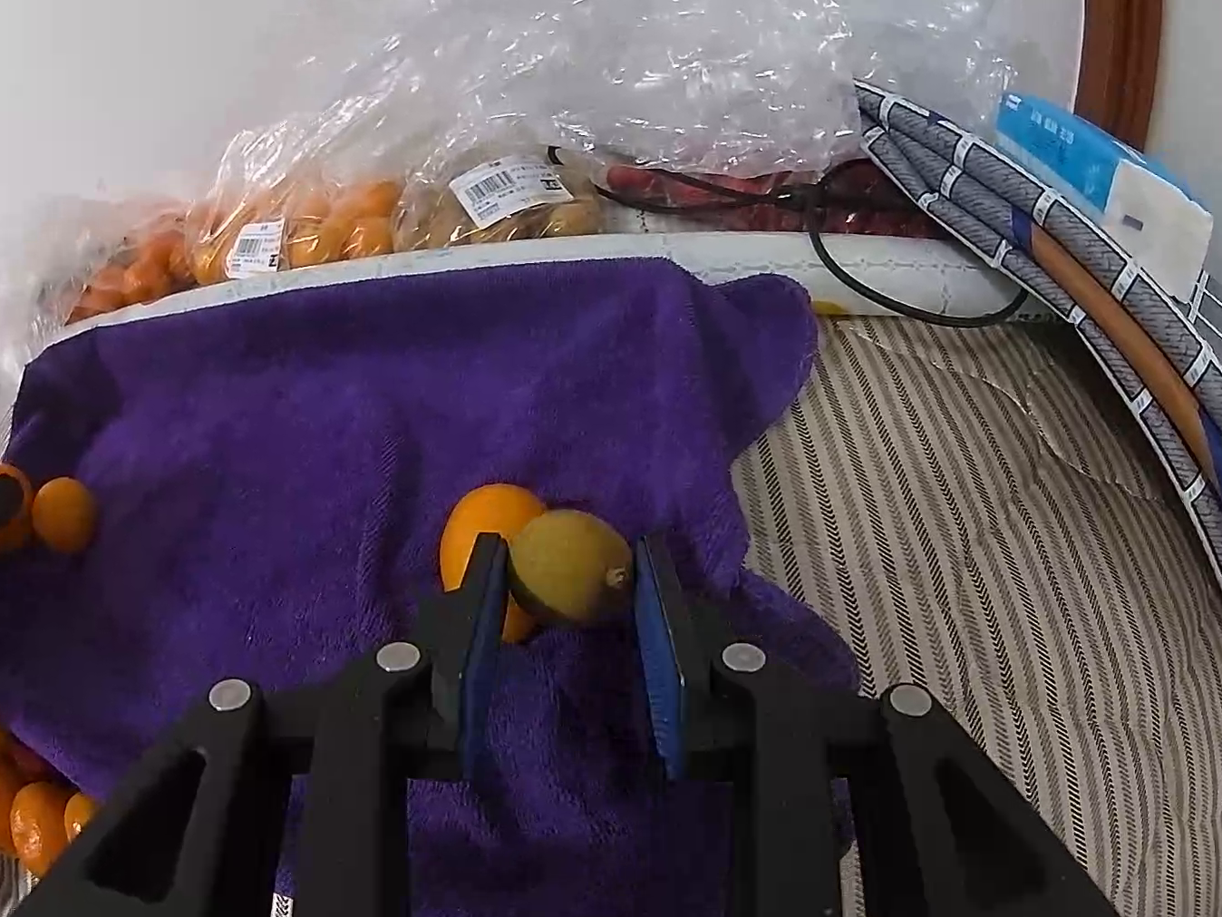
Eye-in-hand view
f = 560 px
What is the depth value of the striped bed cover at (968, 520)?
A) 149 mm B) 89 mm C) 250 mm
A

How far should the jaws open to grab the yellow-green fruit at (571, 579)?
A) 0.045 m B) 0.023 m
B

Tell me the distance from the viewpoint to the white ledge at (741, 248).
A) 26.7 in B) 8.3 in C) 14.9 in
B

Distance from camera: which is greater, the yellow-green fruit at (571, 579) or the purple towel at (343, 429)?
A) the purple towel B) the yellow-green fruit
A

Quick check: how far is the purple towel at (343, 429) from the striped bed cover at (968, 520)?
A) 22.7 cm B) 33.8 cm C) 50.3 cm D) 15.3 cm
A

